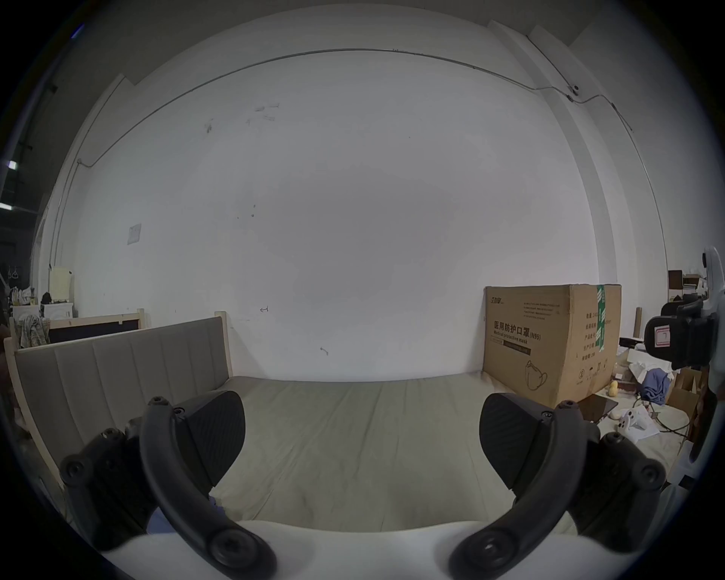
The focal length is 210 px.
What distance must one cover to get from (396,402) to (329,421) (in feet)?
0.994

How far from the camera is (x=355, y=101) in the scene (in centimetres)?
111.2

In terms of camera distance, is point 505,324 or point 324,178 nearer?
point 505,324

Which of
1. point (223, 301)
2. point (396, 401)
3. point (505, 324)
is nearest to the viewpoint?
point (396, 401)

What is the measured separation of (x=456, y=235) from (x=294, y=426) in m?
1.208

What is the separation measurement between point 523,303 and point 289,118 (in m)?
1.767

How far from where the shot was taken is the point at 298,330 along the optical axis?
43.59 inches

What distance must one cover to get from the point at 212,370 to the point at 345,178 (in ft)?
4.166

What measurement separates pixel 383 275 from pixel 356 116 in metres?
1.073

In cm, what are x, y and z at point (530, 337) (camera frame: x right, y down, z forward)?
(71.8, 19.7, 72.6)

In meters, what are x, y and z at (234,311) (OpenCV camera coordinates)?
(-0.741, 0.120, 1.101)

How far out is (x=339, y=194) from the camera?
3.644 ft

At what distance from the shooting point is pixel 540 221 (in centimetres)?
112.0

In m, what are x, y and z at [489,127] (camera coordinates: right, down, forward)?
(0.949, -1.223, 1.112)

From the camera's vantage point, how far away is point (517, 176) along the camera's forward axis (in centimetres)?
111.8

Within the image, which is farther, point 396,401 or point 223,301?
point 223,301

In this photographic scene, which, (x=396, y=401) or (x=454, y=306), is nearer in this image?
(x=396, y=401)

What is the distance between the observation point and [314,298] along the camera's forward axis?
1.110 meters

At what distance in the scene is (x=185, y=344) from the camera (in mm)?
714

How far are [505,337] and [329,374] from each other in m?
0.950

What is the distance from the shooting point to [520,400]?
6.2 cm

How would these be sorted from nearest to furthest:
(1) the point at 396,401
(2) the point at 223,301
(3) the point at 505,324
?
1. (1) the point at 396,401
2. (3) the point at 505,324
3. (2) the point at 223,301

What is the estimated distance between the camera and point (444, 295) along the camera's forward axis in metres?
1.119
